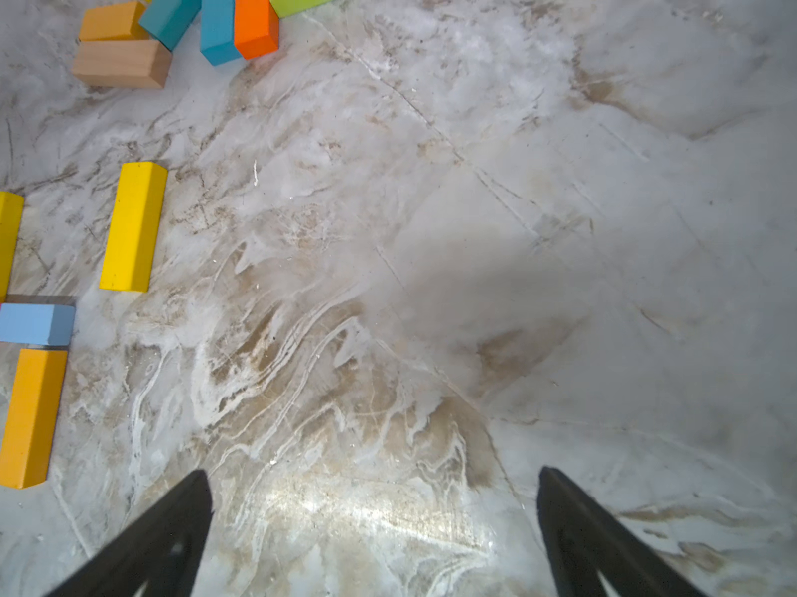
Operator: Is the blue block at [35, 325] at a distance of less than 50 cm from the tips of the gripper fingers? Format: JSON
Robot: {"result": true}
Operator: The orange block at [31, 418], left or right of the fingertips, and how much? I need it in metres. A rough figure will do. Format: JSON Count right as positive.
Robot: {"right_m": -0.25}
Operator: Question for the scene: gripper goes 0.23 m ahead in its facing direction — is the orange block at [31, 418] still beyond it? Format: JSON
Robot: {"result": false}
